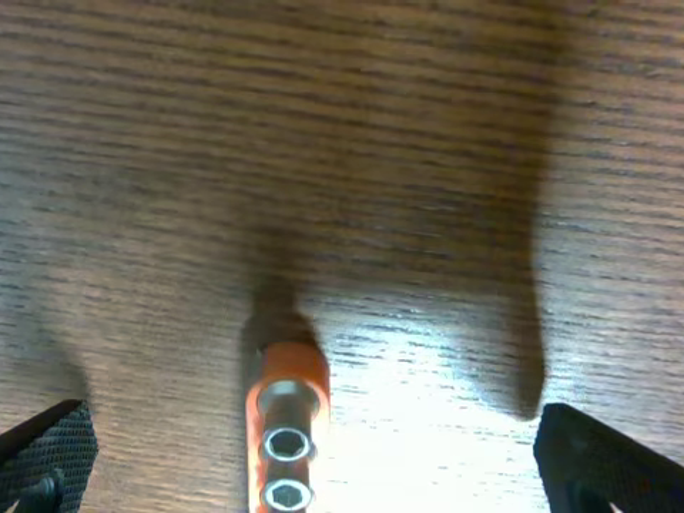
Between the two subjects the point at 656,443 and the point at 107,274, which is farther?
the point at 656,443

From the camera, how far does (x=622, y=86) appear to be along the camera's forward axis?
0.08 m

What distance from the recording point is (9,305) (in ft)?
0.28

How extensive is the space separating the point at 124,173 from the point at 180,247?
0.053ft

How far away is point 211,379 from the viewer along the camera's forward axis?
9.6 centimetres

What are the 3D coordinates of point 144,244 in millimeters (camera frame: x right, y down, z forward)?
(-37, -2, 83)

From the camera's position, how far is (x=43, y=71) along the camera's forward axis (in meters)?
0.07

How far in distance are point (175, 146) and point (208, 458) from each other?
0.235ft

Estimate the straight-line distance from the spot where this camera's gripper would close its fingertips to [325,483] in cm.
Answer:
2.6

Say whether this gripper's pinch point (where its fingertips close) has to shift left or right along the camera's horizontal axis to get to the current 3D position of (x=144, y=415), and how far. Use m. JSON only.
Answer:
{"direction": "left", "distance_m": 0.037}

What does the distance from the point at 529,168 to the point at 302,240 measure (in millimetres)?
42

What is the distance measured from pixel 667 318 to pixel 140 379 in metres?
0.11

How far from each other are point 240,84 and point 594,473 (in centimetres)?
8.6

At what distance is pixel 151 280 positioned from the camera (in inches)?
3.40

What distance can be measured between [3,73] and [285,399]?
0.07 m

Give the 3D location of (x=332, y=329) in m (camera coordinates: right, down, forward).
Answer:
(-0.002, 0.015, 0.093)

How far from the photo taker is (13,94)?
72 mm

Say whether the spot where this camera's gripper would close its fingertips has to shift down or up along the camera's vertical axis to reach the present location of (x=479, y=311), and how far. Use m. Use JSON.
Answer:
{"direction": "up", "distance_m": 0.024}

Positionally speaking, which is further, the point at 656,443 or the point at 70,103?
the point at 656,443

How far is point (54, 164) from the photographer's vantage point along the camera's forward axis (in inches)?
3.01

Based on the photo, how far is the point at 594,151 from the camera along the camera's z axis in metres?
0.08

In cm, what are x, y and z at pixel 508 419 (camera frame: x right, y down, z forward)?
(3.7, 3.6, 10.5)

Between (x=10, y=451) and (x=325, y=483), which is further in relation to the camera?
(x=325, y=483)

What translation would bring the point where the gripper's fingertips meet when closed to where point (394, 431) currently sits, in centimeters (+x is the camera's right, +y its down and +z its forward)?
(1.9, 0.5, 1.0)

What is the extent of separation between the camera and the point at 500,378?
0.329 ft
